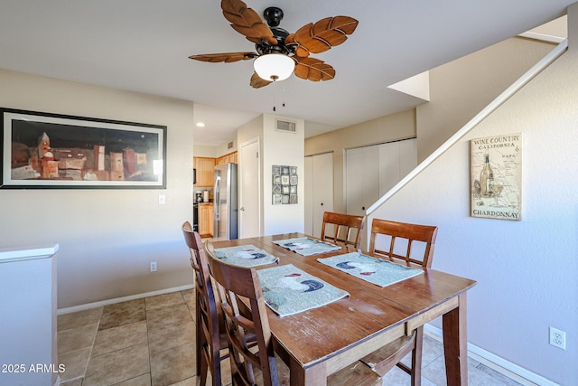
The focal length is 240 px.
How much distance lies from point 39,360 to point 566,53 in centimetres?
347

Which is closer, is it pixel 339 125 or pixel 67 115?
pixel 67 115

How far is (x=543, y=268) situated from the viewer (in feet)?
5.04

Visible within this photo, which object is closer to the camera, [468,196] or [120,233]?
[468,196]

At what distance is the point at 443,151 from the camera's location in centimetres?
200

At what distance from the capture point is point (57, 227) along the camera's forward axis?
94.8 inches

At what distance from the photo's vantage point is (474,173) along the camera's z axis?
1825mm

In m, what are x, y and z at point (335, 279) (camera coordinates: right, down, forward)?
(0.23, 0.43, 1.19)

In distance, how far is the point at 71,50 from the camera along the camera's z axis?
1.87 metres

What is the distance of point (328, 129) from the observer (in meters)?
4.62

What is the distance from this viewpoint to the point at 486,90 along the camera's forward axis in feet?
8.77

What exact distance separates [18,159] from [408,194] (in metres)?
3.63

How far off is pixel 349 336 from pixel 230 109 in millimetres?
3211

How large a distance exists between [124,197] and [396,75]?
3125mm

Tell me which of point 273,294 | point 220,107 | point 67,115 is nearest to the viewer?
point 273,294

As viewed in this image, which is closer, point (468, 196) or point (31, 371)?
point (31, 371)

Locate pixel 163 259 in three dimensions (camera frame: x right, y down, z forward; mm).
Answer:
(-1504, 804, 2908)

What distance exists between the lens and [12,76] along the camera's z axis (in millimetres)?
2238

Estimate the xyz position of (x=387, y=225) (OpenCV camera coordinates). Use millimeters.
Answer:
(693, 228, 1694)

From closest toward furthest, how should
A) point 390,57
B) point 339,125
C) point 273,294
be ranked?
point 273,294, point 390,57, point 339,125

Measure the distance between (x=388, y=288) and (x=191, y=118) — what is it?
114 inches

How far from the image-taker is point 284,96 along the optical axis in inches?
112

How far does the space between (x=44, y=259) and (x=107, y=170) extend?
4.94 feet
